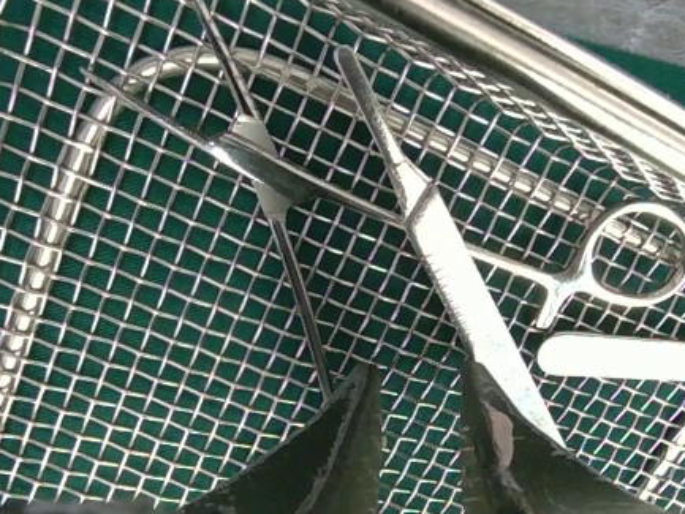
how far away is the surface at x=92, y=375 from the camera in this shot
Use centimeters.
~14.9 cm
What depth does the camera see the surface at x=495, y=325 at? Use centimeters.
~14.2 cm
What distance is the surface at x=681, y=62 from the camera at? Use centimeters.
~13.9 cm
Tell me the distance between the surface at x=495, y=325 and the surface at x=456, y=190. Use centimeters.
~2.9 cm
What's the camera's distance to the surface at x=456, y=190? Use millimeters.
~140 mm
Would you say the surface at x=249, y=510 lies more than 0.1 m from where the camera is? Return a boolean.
false
